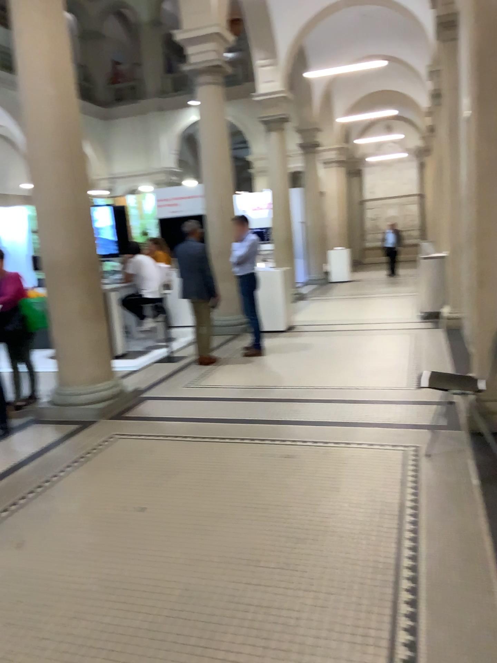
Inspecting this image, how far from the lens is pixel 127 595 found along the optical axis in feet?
7.91

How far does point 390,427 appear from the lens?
4.20 m

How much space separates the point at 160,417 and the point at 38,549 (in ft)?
6.72

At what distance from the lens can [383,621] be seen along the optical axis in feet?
6.98

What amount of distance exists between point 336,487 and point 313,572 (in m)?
0.86

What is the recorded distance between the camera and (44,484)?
362 centimetres

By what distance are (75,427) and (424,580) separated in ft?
10.7

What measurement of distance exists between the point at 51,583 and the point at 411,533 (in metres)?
1.73

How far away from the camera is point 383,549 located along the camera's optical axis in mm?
2588

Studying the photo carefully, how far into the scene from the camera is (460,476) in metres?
3.25

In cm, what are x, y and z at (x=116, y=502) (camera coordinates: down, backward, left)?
(104, -329, 80)

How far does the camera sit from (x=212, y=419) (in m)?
4.71

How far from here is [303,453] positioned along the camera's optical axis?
12.6 feet

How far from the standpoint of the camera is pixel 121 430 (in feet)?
14.9

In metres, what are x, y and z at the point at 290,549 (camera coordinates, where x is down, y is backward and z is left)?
(1.06, -2.65, -0.20)

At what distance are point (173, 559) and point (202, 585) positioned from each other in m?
0.27

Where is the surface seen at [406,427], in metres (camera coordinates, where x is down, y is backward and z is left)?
(0.74, -4.16, -1.19)
